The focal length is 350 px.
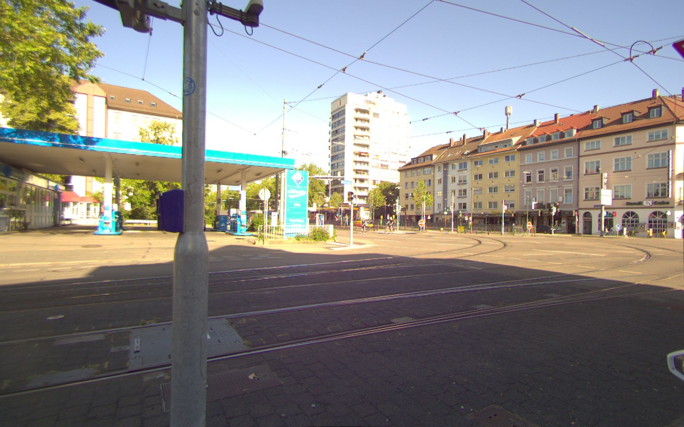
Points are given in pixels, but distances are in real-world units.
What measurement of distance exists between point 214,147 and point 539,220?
56.9m

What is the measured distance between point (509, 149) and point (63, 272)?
69.0 m

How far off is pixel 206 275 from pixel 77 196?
1934 inches

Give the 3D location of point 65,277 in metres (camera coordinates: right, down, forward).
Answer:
(-5.97, 1.25, 7.49)

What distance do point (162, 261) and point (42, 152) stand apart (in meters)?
16.5

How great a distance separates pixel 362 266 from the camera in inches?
382

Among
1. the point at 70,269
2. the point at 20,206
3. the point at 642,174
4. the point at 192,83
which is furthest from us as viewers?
the point at 642,174

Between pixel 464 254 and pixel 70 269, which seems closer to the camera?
pixel 70 269

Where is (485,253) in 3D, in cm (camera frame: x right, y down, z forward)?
(542, 139, 1351)

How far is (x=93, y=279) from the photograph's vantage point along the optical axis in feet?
23.6

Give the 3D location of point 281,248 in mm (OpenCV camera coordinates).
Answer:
(-2788, 1404, 15577)

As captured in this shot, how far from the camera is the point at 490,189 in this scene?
68.6 meters

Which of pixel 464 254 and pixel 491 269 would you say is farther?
pixel 464 254

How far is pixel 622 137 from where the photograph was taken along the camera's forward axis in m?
49.9

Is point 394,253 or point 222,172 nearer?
point 394,253

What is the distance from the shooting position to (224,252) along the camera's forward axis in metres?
14.1

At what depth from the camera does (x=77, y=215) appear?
45.5 metres

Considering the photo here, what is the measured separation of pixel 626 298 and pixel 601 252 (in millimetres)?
10625

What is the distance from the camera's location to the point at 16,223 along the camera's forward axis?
68.9 feet

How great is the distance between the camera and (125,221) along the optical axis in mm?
43172

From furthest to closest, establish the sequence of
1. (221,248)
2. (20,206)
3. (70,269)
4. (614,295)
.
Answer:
(20,206), (221,248), (70,269), (614,295)

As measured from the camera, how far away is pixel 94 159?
76.8 ft

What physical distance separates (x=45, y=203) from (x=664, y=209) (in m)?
69.7
